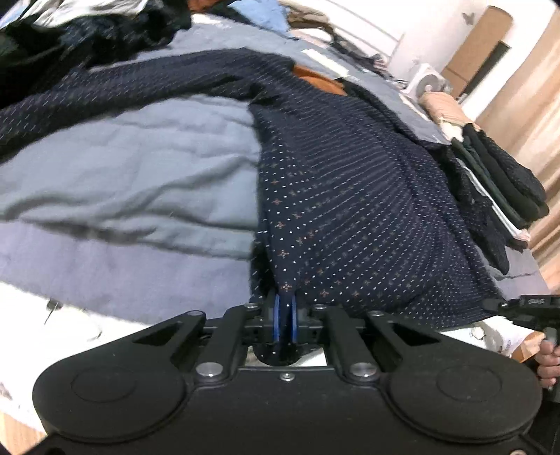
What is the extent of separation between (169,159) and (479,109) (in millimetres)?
2180

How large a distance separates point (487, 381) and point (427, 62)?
248.0cm

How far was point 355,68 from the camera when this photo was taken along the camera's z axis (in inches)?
41.40

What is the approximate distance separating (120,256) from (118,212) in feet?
0.10

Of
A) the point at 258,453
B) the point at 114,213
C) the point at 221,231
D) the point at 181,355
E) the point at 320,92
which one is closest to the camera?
the point at 258,453

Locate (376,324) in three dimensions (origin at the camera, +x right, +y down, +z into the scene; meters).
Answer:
(0.032, 0.034, 0.086)

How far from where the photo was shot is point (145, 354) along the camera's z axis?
0.200 feet

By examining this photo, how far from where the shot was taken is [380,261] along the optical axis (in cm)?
22.3

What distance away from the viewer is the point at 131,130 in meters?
0.20

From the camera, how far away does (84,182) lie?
14.8cm

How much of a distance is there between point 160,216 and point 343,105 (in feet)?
1.27

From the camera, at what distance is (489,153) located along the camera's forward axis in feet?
1.83

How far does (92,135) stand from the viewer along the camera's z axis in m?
0.17

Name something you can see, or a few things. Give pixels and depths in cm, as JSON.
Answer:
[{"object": "grey blanket", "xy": [133, 182], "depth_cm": 16.8}]

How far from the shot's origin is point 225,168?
0.22 meters

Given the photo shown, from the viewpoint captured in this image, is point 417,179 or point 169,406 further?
point 417,179

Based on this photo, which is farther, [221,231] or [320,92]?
[320,92]

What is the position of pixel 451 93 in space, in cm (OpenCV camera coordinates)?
(133.7, -111.6, 160.2)
